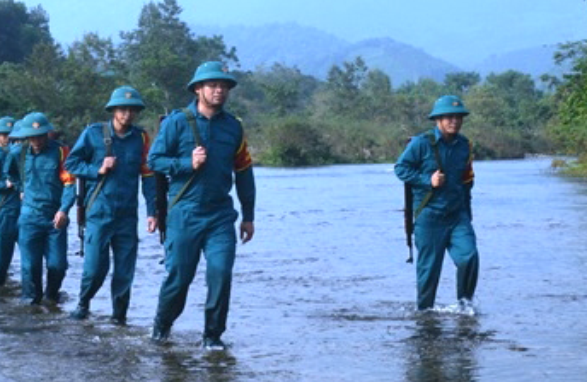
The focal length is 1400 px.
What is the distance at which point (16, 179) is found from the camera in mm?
15804

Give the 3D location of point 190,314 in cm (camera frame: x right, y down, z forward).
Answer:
(-97, 117, 1334)

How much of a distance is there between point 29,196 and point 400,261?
562 cm

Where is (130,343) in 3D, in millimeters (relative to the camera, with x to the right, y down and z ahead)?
(-1303, 1227, 11357)

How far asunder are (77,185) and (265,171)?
5221 centimetres

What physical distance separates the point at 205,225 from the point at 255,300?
3771mm

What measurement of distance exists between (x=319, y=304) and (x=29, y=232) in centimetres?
297

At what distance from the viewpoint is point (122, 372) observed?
10025 millimetres

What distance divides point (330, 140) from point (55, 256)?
6483cm

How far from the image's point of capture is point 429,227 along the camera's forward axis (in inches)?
471

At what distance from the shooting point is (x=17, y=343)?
11.6 metres

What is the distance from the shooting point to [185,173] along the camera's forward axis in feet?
34.8

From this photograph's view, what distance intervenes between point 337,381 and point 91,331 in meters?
3.30

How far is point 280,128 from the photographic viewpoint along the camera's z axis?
246 feet

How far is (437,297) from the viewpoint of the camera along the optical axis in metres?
14.2

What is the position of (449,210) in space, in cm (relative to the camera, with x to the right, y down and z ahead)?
(133, 17, 1194)

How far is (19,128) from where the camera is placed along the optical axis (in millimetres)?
14819

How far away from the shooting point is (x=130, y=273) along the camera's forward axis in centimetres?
1270
